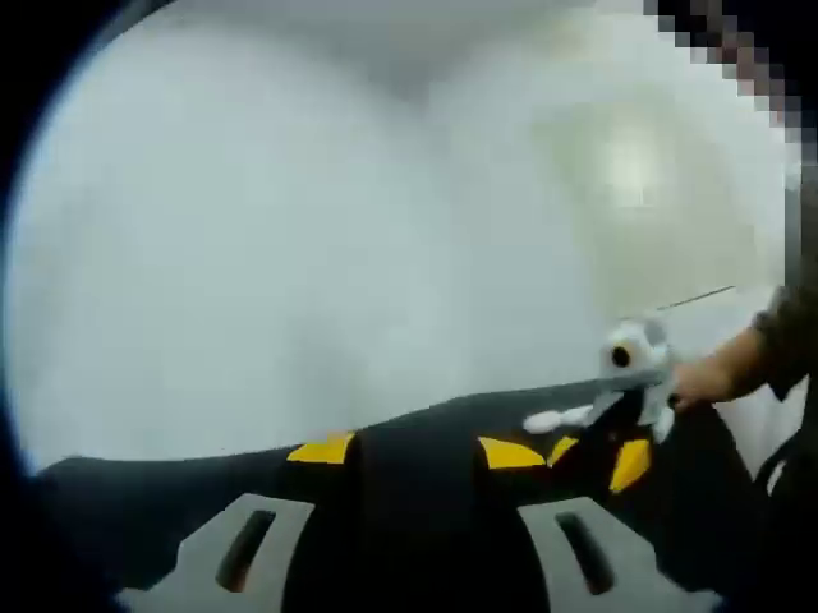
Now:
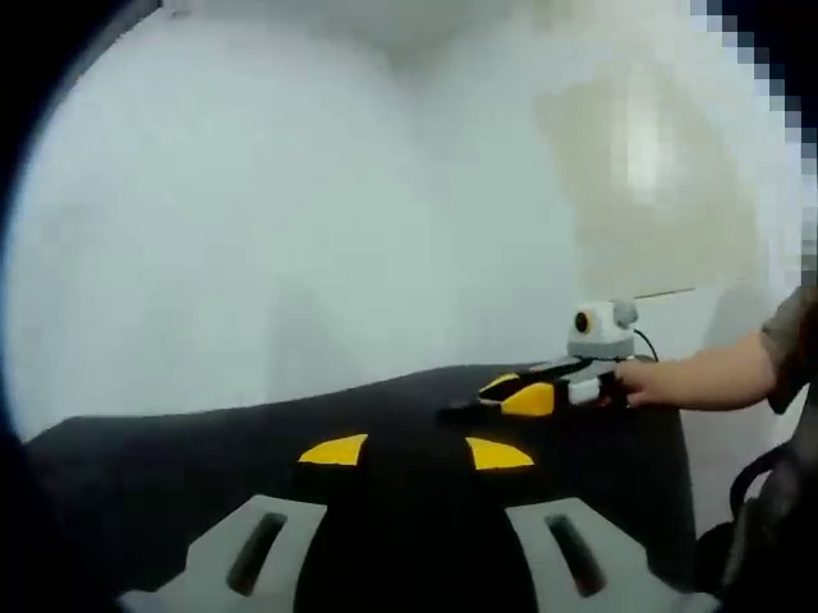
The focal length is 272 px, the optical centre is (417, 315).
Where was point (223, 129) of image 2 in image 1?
[239, 145]
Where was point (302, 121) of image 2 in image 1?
[320, 142]
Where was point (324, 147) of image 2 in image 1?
[344, 169]
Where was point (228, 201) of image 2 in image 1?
[248, 222]
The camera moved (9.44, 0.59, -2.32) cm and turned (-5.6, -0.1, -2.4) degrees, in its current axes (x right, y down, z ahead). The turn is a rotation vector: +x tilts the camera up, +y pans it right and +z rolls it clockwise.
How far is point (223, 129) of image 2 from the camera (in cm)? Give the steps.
Same point in image 1: (239, 145)
Lens distortion: too large to triangulate
Depth ~ 45.7 cm
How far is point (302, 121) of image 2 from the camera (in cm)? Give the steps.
Same point in image 1: (320, 142)
Lens distortion: too large to triangulate
Depth ~ 64.6 cm
